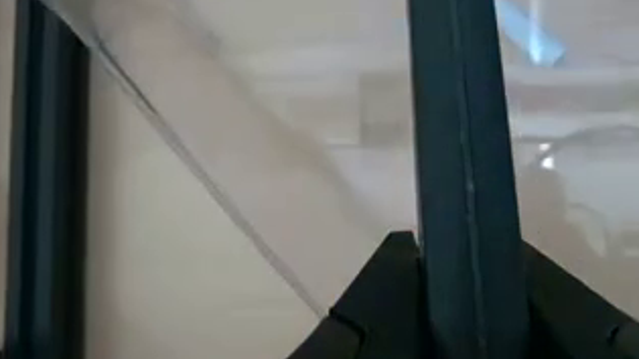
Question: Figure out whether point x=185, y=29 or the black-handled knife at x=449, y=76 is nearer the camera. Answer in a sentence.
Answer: The black-handled knife at x=449, y=76 is nearer the lens.

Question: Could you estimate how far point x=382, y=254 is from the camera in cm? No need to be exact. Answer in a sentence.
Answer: I'd estimate 10 centimeters.

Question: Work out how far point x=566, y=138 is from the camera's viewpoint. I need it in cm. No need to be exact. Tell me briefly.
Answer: Estimated at 21 centimeters.

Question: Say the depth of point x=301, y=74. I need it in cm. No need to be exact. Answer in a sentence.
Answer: It's roughly 24 centimeters from the lens.

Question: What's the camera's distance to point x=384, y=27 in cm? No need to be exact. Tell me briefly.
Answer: Looks like 23 centimeters.

